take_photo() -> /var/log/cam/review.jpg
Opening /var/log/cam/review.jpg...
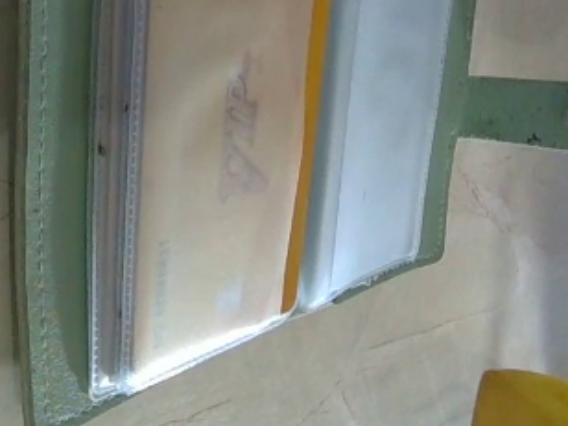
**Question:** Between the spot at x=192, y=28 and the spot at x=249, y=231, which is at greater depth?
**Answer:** The spot at x=249, y=231, it's more distant.

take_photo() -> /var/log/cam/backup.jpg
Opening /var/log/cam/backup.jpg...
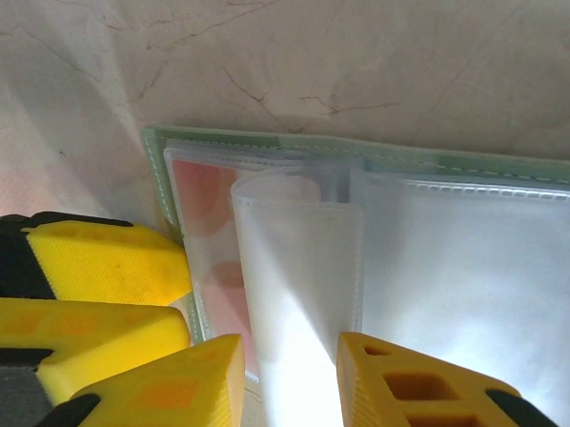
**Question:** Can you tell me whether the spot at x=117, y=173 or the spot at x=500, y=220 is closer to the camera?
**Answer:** Going with the spot at x=500, y=220.

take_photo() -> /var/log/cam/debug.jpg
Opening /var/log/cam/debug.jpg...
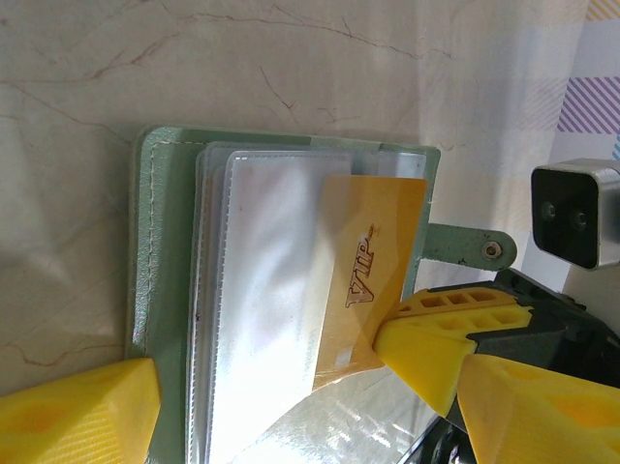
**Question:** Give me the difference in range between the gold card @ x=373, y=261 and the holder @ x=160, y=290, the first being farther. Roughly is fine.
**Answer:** It's 6cm deeper.

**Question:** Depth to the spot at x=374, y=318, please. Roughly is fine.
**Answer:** Approximately 16cm.

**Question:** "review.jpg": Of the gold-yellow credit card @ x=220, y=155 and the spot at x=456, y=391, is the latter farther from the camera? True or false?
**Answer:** true

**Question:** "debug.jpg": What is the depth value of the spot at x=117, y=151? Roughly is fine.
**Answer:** Looks like 8cm.

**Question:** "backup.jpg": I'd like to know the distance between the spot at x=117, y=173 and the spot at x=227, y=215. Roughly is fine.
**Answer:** I'd say 8cm.

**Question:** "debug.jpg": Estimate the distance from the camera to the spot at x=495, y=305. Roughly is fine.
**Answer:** It's 17cm away.

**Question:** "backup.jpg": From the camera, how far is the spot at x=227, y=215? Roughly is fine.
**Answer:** I'd say 12cm.

